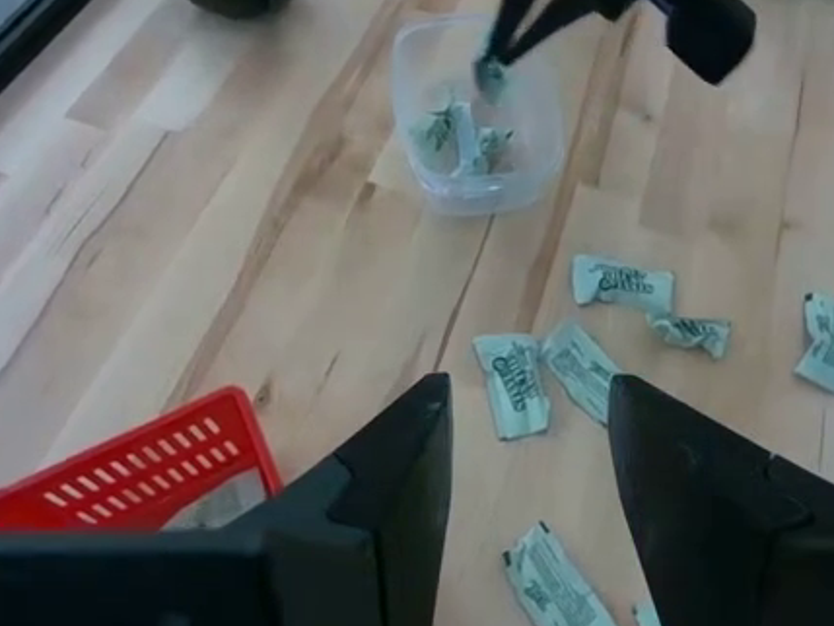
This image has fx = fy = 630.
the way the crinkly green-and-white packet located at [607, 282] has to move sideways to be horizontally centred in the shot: left.
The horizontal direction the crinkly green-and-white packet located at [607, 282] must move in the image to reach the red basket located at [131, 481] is left.
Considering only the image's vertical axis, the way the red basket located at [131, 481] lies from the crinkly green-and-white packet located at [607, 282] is down.
